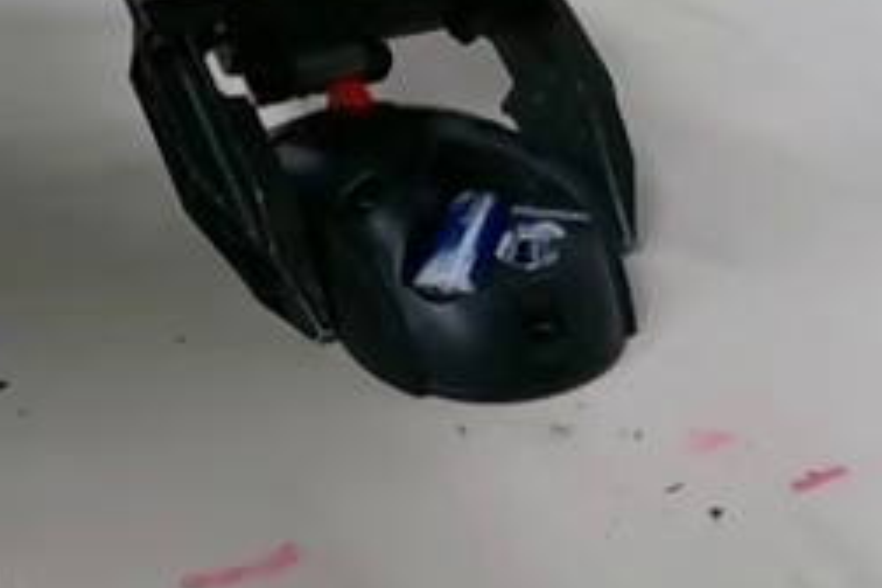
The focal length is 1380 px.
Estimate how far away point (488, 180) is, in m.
0.283
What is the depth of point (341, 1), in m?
0.301
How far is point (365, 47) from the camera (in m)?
0.318
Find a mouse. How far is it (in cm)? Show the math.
Position in the image: (470, 260)
Edge pixels: (326, 290), (589, 202)
Size in pixels = sqrt((589 - 326)^2 + (290 - 202)^2) = 277 px
Actual size: about 5.6 cm
Depth = focal length * actual size / size in pixels = 1380 * 5.6 / 277 = 27.9 cm
